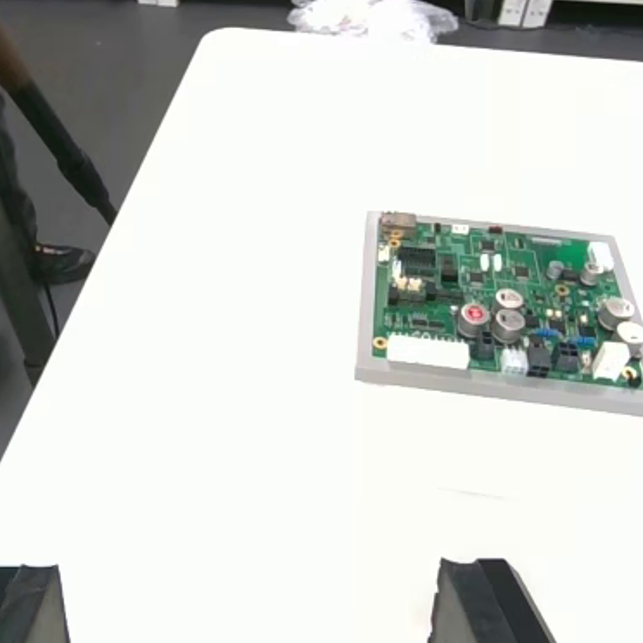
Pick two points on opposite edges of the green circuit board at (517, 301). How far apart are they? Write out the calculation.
True span ≈ 16.3 cm
Edge pixels: (375, 283), (603, 313)
Apparent span = √((603 − 375)² + (313 − 283)²) = 230 px
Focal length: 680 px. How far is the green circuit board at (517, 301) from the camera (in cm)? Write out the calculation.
Depth = focal length × true span / apparent span = 680 × 16.3 / 230 = 48.2 cm
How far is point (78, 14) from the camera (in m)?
2.69
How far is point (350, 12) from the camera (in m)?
2.62
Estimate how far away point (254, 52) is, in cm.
107.3
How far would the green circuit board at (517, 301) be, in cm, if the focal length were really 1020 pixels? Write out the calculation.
Depth = focal length × true span / apparent span = 1020 × 16.3 / 230 = 72.3 cm
